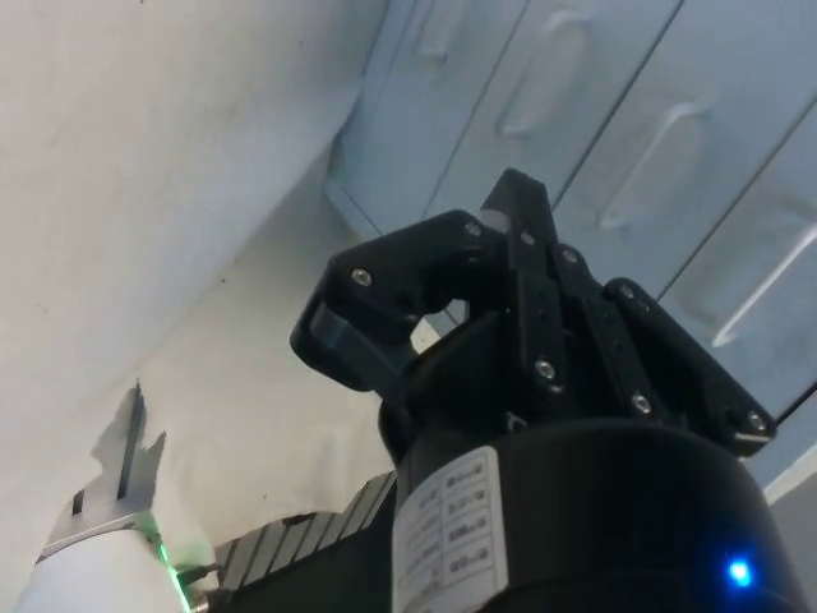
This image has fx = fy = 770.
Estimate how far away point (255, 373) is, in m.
0.695
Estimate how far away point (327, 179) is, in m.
0.557
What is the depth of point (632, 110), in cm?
36.8
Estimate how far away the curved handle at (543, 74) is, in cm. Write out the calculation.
Physical size ≈ 2.5 cm
Edges: (526, 66), (569, 87)
Apparent size = √((569 - 526)² + (87 - 66)²) = 48 px
Depth = focal length × physical size / apparent size = 770 × 2.5 / 48 = 40.1 cm
